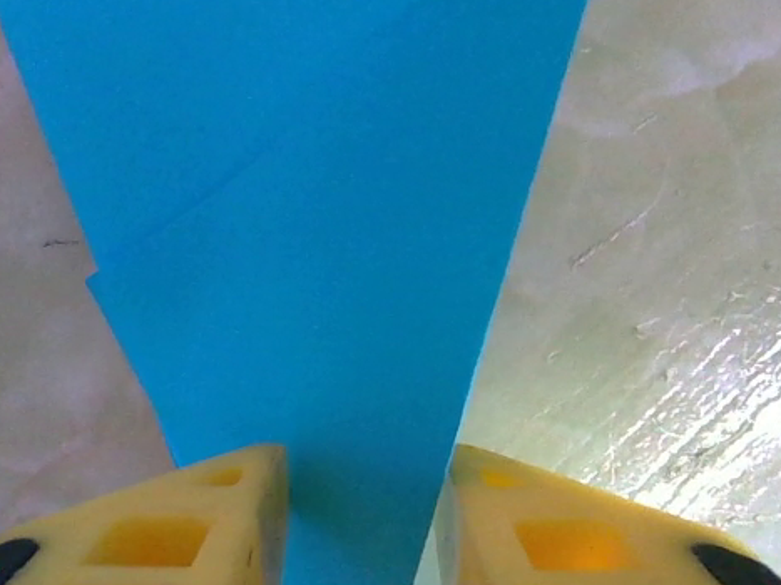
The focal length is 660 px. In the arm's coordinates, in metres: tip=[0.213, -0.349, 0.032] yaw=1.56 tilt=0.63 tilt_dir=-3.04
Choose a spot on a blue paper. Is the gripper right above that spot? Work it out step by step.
Blue paper: at (291, 40)
Where the gripper would land: (363, 429)
Gap right in the picture ≈ -0.014 m
Gap up in the picture ≈ 0.064 m
Picture right, in the arm's axes = (cos(yaw), sin(yaw)) = (cos(1.56), sin(1.56)) = (0.011, 1.000)
Picture up, in the arm's axes = (-sin(yaw), cos(yaw)) = (-1.000, 0.011)
Move = gap right × picture right + gap up × picture up = -0.014 × (0.011, 1.000) + 0.064 × (-1.000, 0.011) = (-0.064, -0.013) m
New position = tip + move = (0.213, -0.349) + (-0.064, -0.013) = (0.149, -0.362) m
Distance to move = √((-0.064)² + (-0.013)²) = 0.065 m
Lined up (within 0.02 m)? 0.065 ≥ 0.02, so no
